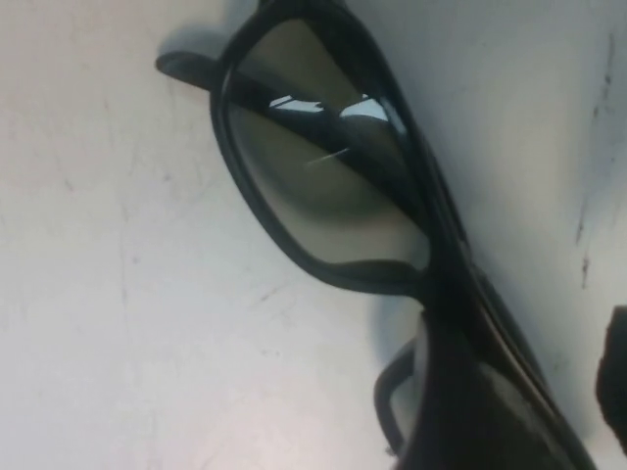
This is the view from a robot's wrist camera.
(1) Relative to the camera, is the spot at 478,16 nearer than the spot at 201,377?
Solution: Yes
(2) Relative to the camera, is the spot at 264,72 nearer than the spot at 264,380?
Solution: Yes
(3) How far does the spot at 179,352 lie from the point of view of this shot, in cm?
Solution: 15.8
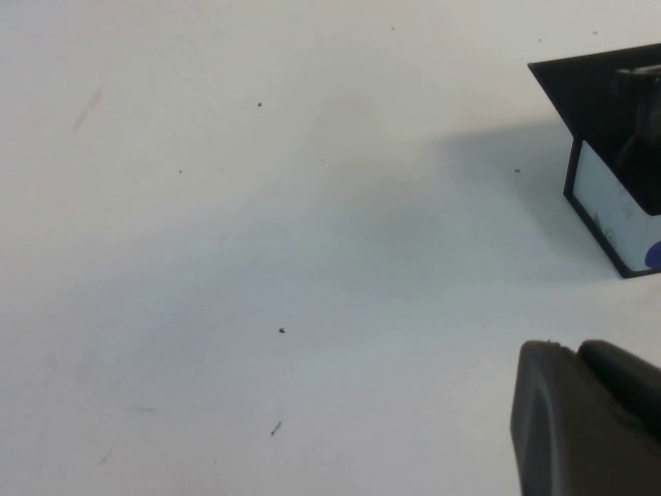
(4) Relative to the camera, is the spot at 18,221 nearer than the case at 604,98?
Solution: No
(5) Relative to the camera, is the spot at 174,224 nearer than the spot at 554,37?
Solution: Yes
(6) How far does the spot at 126,109 lie from the point of view of this shot, in cm?
Solution: 51.2
